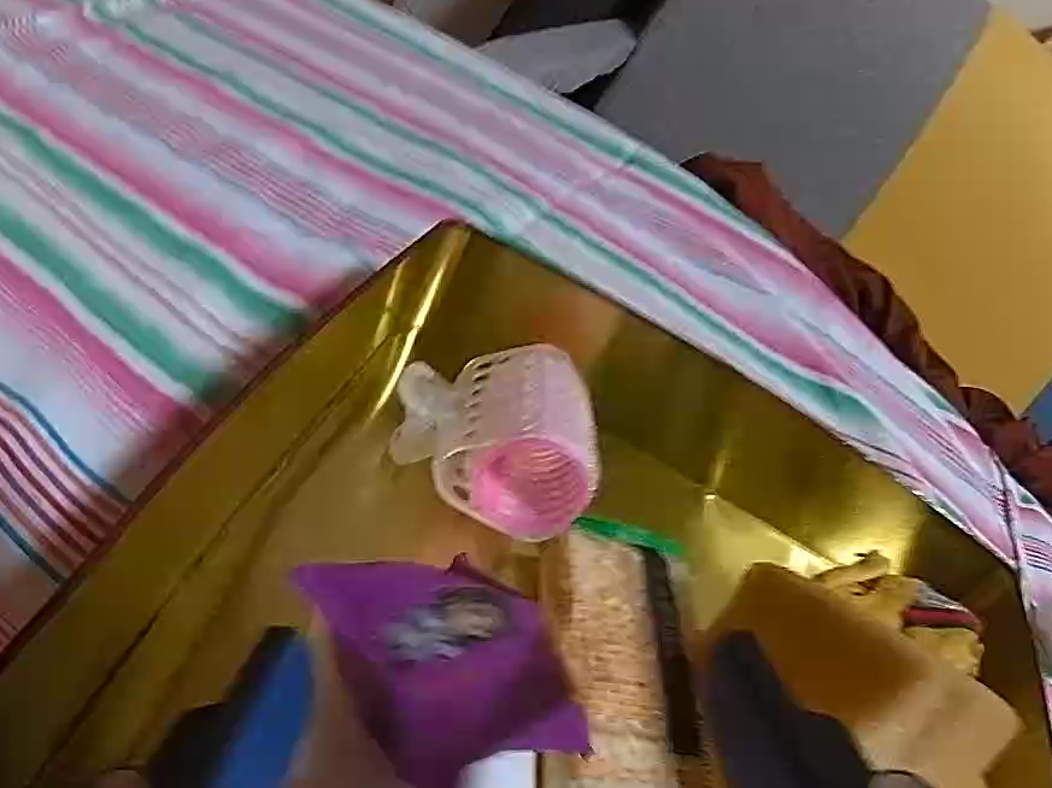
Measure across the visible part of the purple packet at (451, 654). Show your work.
Physical span ≈ 4.0 cm
Edge pixels: (350, 699), (541, 616)
Span in pixels = √((541 - 350)² + (699 - 616)²) = 208 px
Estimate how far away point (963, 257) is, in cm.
84.1
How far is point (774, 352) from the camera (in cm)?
38.2
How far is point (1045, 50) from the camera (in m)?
0.708
